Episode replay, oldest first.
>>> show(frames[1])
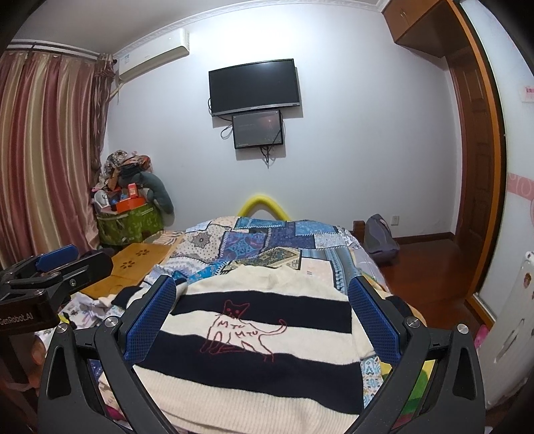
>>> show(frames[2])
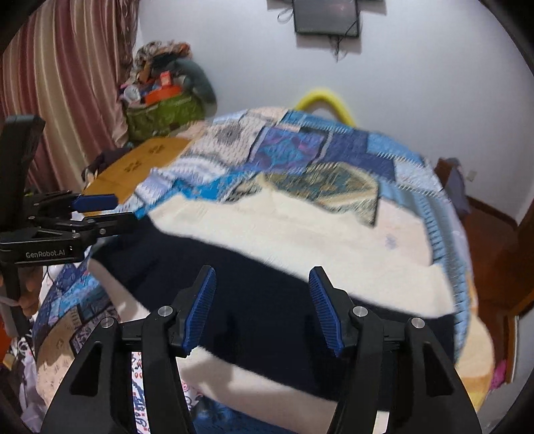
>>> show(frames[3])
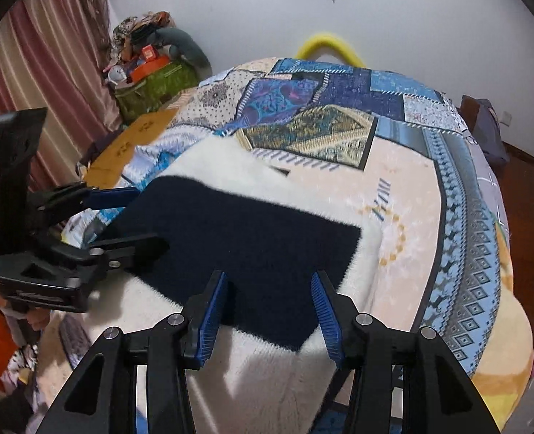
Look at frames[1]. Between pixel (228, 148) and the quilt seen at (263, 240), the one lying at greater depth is pixel (228, 148).
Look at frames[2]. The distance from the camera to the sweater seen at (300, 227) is 0.24 meters.
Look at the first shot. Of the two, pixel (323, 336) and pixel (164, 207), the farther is pixel (164, 207).
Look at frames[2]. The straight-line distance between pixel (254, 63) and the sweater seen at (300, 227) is 1.43 meters.
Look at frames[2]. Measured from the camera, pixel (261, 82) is 1.22 meters away.
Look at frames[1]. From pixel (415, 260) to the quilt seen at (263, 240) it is 1.47 meters.
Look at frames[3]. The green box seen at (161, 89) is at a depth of 1.19 meters.
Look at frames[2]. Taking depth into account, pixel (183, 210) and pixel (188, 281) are 0.13 meters apart.
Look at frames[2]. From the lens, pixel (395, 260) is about 0.19 meters away.
